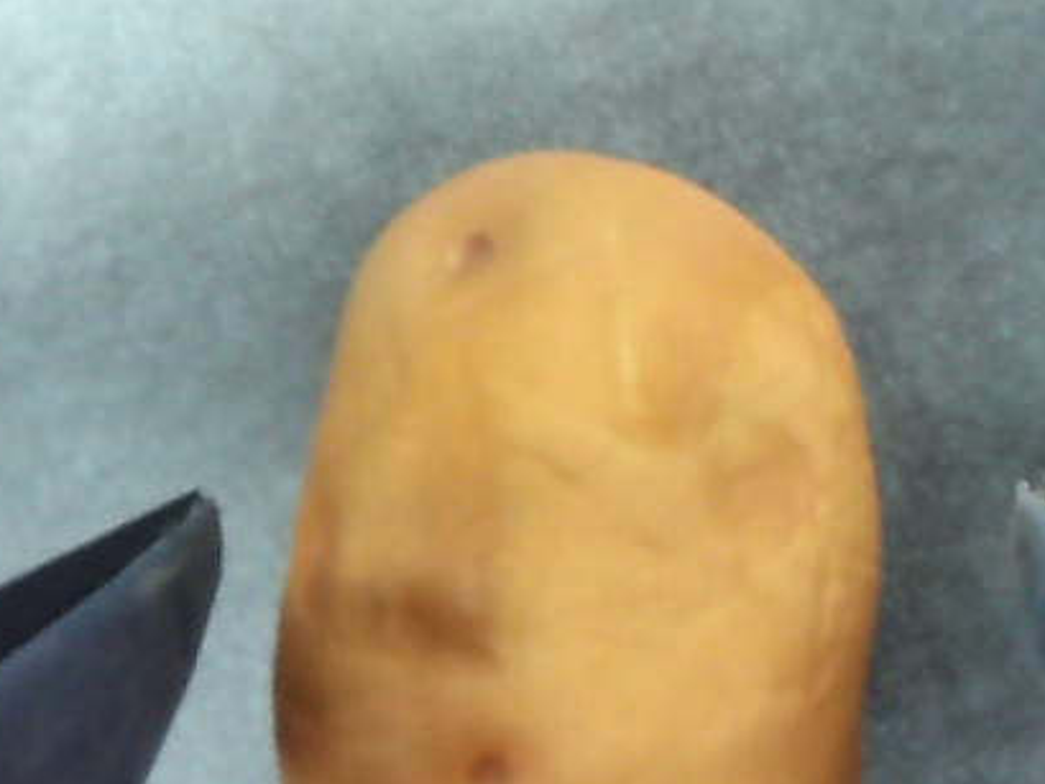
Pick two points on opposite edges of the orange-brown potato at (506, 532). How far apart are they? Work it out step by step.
Actual span ~ 5.5 cm
Edges: (295, 532), (880, 532)
Span in pixels = 880 - 295 = 585 px
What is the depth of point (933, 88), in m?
0.151
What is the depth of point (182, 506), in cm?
12.1
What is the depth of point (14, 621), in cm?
9.5
